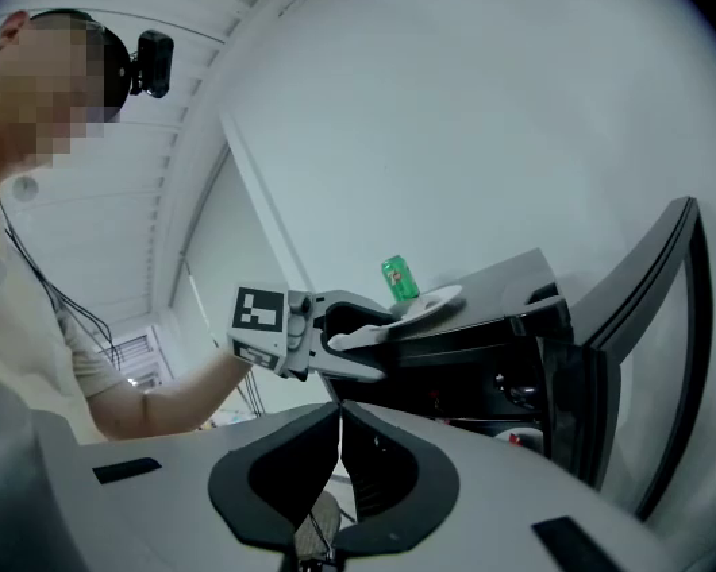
How much distance separates the camera from the spot at pixel (312, 130)? Measure in m. Reply in plain English.
Answer: From the viewpoint of this photo, the spot at pixel (312, 130) is 0.67 m away.
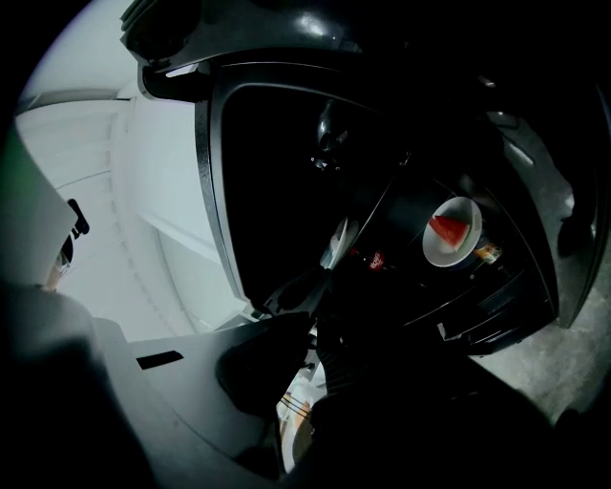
How much distance separates the camera from the spot at pixel (231, 260)? Measure in m. Reply in plain English.
Answer: From the viewpoint of this photo, the spot at pixel (231, 260) is 0.19 m away.
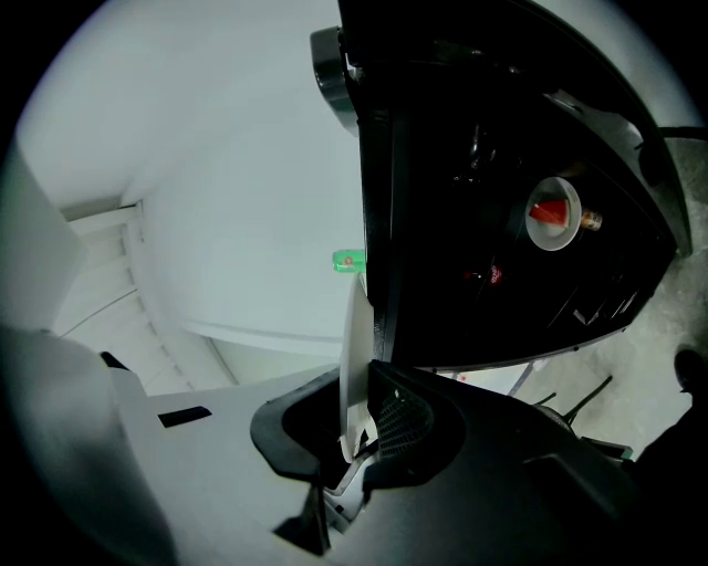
How much distance separates the camera from the spot at pixel (218, 296)? Measure in m. Reply in plain English.
Answer: From the viewpoint of this photo, the spot at pixel (218, 296) is 0.71 m away.
